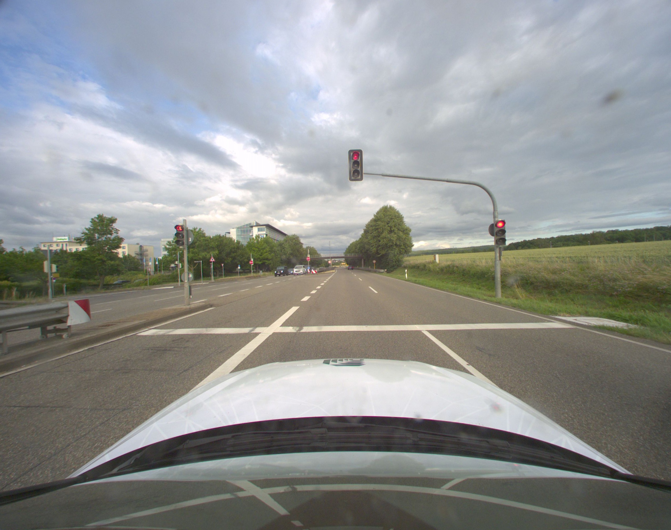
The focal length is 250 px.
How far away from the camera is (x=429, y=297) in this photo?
37.9ft

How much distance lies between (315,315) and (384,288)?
940 centimetres

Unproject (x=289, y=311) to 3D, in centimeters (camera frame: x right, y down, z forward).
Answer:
(-173, 161, 849)

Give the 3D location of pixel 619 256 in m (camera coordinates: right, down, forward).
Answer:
(17.74, -0.47, 15.98)

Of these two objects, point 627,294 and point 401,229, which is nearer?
point 627,294

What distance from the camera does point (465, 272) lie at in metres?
21.5

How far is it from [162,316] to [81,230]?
52.8 metres

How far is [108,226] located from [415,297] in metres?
53.9

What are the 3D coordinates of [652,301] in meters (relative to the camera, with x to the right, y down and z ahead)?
(10.08, 1.23, 8.11)

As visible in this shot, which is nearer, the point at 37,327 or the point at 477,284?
the point at 37,327

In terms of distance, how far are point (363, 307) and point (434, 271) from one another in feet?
73.0

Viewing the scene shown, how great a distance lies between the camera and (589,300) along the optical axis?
9643 millimetres

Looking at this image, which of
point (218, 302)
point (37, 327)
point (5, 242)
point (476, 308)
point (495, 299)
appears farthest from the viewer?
point (5, 242)

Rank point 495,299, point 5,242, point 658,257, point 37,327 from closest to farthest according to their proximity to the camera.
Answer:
point 37,327 < point 495,299 < point 658,257 < point 5,242

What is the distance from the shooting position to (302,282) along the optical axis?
24.0m

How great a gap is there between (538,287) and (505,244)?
395 centimetres

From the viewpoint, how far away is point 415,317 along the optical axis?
7137 millimetres

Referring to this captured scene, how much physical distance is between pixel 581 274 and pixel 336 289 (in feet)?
39.7

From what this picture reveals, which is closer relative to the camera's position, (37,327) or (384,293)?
(37,327)

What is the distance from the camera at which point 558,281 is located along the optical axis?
11709 mm

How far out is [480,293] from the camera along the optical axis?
1250 centimetres

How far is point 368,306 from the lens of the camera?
365 inches

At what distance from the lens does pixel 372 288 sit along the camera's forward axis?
53.8 ft
